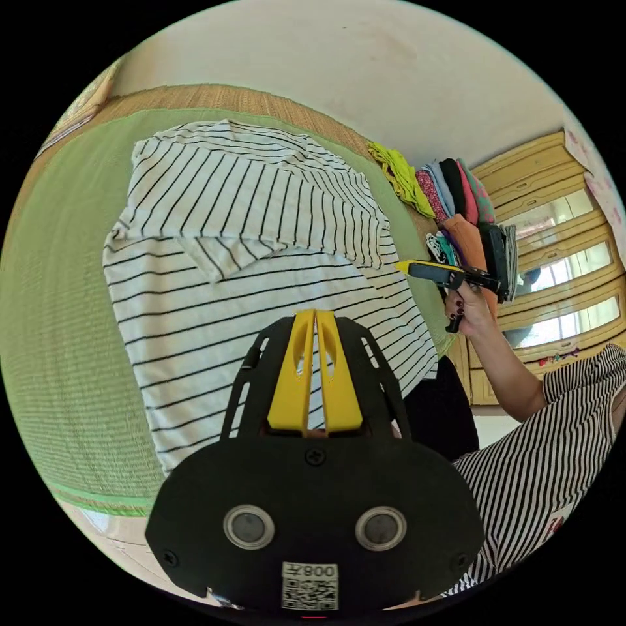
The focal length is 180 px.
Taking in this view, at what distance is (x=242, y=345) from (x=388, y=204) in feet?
2.152

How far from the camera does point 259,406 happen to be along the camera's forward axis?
2.61 inches

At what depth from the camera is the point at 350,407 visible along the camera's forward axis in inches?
2.63

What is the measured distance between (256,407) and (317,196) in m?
0.404

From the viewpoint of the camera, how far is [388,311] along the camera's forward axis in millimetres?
391

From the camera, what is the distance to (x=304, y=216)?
306mm

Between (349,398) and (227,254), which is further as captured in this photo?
(227,254)

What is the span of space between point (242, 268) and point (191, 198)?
0.147 meters

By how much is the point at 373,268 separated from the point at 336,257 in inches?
4.37

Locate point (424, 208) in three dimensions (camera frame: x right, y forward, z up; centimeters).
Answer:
(54.8, 72.2, 55.1)

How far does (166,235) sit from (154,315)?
112 mm

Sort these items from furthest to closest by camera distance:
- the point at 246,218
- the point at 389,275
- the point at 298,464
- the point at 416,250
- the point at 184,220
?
the point at 416,250 > the point at 389,275 > the point at 246,218 > the point at 184,220 > the point at 298,464

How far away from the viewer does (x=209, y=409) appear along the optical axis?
17.9cm

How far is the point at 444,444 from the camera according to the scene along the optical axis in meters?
0.324

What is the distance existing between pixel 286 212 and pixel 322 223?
0.075 metres

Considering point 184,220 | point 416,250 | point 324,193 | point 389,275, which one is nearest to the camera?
point 184,220

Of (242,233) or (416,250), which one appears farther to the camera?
(416,250)

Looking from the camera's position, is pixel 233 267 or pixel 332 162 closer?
pixel 233 267

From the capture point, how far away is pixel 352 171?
1.482 ft

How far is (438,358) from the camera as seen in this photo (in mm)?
496

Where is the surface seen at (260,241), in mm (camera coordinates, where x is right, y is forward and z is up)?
(-82, 253, 116)

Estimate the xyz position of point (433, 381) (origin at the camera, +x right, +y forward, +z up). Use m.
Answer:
(0.353, 0.459, -0.186)

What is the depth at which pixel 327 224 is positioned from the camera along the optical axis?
1.086 ft
